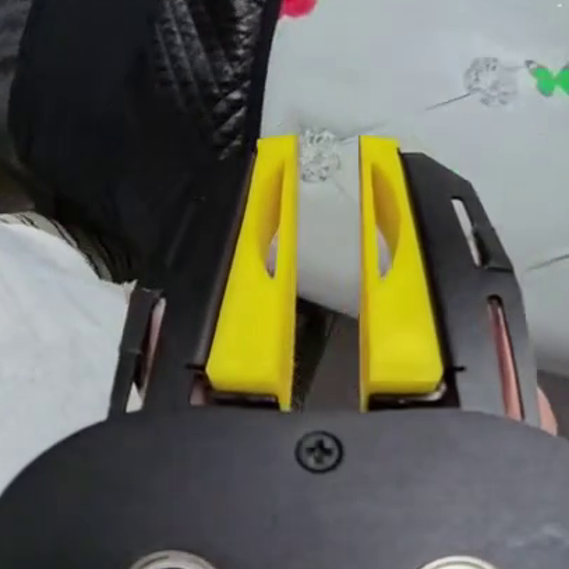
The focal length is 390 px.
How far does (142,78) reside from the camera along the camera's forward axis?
0.923 feet

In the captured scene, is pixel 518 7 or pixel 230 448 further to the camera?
pixel 518 7

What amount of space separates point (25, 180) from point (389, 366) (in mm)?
490

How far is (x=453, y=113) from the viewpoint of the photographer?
22.6 centimetres

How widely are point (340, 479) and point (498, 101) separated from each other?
0.256m

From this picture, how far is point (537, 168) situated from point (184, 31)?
286 millimetres

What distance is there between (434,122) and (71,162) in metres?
0.326

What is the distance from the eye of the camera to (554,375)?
0.805 feet

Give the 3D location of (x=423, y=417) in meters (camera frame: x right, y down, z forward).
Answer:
(0.020, 0.021, 0.056)

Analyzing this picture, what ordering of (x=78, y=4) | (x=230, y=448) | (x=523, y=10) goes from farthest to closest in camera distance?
(x=78, y=4)
(x=523, y=10)
(x=230, y=448)

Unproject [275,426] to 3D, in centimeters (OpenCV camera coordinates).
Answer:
(-0.1, 2.1, 5.8)

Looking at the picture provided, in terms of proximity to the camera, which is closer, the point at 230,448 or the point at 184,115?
the point at 230,448

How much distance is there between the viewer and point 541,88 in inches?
8.14

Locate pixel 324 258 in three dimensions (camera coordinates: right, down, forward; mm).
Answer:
(26, -17, 263)

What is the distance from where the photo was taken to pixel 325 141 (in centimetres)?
25.2

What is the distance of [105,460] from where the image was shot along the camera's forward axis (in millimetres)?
55

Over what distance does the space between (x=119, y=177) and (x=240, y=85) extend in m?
0.139

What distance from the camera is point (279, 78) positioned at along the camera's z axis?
258mm

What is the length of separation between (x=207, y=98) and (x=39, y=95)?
0.215 metres

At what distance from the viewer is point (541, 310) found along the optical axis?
22.9 cm

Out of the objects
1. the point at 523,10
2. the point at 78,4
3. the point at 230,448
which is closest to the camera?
the point at 230,448

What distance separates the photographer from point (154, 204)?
0.303m

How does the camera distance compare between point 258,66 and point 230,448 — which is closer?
point 230,448
